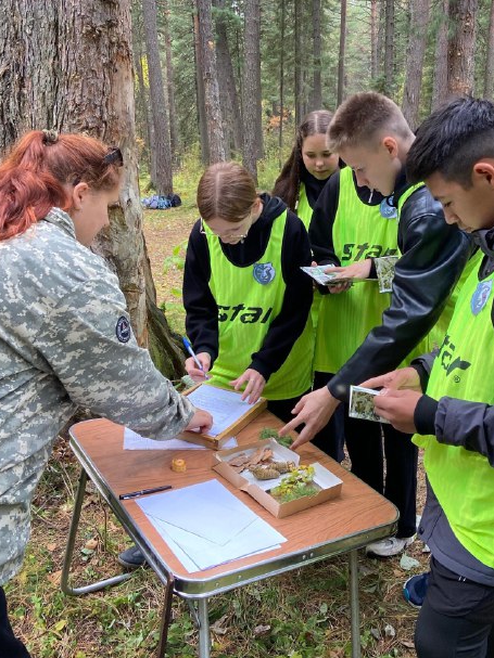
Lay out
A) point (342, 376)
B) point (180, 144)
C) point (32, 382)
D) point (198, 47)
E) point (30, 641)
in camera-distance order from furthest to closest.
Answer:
point (180, 144)
point (198, 47)
point (30, 641)
point (342, 376)
point (32, 382)

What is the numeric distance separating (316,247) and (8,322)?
1.81 m

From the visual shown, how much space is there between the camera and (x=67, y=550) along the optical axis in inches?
104

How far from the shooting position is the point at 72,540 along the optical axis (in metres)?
2.61

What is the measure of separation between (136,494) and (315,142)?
2216mm

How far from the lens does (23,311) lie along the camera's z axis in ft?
4.41

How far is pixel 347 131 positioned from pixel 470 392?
4.05 feet

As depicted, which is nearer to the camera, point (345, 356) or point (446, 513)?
point (446, 513)

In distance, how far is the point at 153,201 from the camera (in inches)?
507

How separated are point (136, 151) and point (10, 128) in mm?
675

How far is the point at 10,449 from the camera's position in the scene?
145 centimetres

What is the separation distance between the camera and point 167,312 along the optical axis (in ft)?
18.8

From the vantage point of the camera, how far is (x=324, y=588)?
2.77m

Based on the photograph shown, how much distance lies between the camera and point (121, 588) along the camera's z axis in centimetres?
282

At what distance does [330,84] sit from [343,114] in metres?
25.0

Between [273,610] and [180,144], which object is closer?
[273,610]

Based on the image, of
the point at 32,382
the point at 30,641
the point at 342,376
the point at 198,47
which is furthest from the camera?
the point at 198,47

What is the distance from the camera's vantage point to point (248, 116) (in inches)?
502

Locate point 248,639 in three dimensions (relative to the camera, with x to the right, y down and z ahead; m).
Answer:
(0.01, 1.34, 2.51)

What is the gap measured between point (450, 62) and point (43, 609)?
7.50m

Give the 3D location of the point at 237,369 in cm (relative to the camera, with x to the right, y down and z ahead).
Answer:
(-5, 19, 276)

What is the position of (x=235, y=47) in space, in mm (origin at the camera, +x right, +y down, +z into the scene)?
(-444, -10500, 20124)
